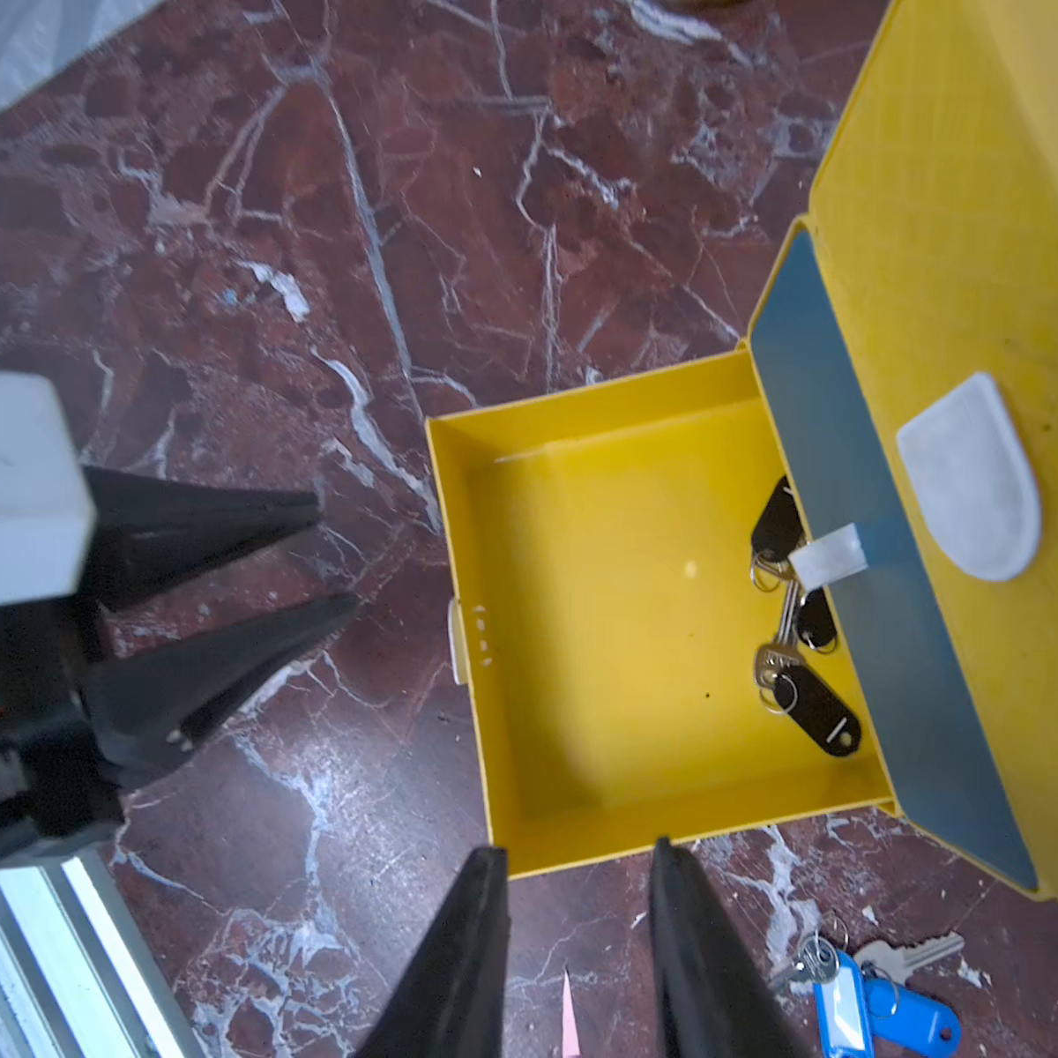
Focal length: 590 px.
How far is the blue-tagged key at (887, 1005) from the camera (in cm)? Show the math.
Physical span ≈ 5.9 cm
Opposite edges: (816, 1005), (945, 1005)
Span in the image = 945 − 816 = 129 px
Distance = focal length × physical span ÷ span in the image = 590 × 5.9 ÷ 129 = 27.0 cm
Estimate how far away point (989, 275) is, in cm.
11.8
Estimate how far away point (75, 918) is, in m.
0.296
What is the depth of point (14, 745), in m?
0.142
